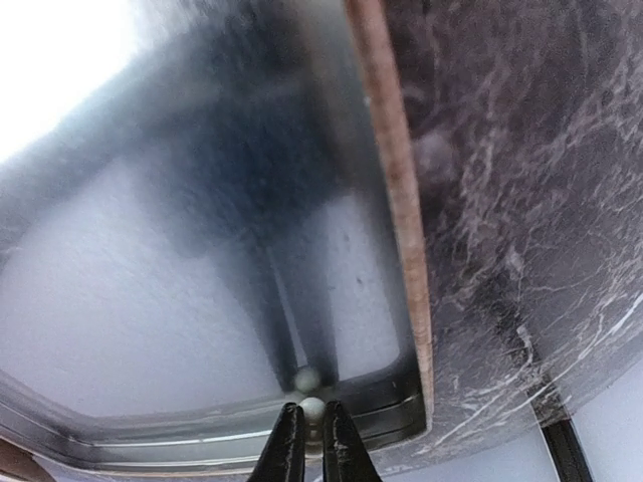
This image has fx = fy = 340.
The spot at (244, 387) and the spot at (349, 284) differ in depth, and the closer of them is the spot at (349, 284).
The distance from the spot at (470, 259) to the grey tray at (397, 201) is 0.03 metres.
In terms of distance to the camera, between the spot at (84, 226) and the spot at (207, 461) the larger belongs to the spot at (207, 461).
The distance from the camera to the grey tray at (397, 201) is 0.04 metres.
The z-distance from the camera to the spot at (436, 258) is 0.06 metres.
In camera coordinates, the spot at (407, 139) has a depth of 0.04 metres.
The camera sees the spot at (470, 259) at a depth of 0.06 metres.
